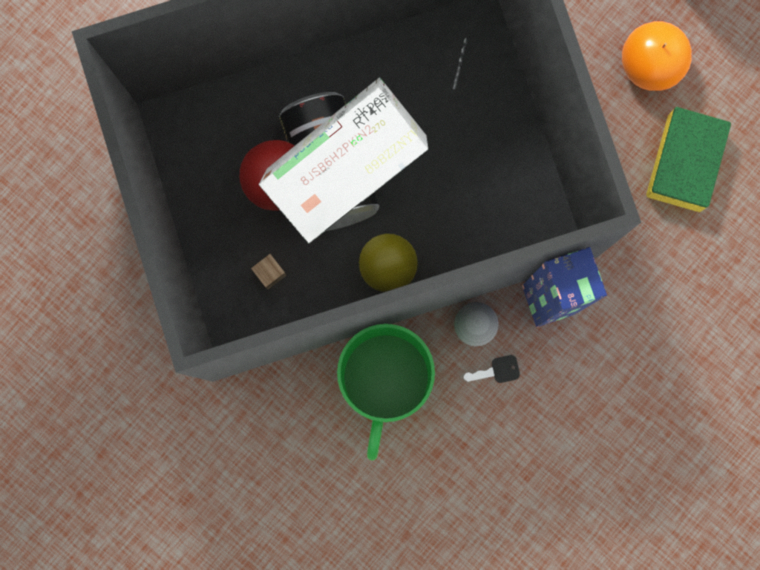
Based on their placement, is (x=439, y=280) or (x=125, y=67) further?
(x=125, y=67)

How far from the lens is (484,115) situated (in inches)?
50.12

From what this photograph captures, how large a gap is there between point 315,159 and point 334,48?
240mm

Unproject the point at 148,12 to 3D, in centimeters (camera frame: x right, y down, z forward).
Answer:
(-19.4, -22.8, 106.3)

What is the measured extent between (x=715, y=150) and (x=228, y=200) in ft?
1.580

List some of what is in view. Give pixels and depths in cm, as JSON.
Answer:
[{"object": "box", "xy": [564, 286], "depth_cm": 106.4}, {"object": "block", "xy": [269, 272], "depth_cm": 123.3}]

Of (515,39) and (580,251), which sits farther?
(515,39)

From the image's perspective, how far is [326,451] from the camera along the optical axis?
4.069 ft

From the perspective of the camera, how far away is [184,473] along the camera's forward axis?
1.239 meters

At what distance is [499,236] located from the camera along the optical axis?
1.260 m

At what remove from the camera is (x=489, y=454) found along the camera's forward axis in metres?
1.239

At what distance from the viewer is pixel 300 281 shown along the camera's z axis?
1.256 meters

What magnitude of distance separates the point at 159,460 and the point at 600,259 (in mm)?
478

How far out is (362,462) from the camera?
1.239m

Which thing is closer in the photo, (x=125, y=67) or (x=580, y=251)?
(x=580, y=251)

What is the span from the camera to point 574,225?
4.135ft

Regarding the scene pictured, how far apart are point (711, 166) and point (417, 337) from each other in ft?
1.130

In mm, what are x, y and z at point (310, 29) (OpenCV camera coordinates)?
(-67, -246, 1221)
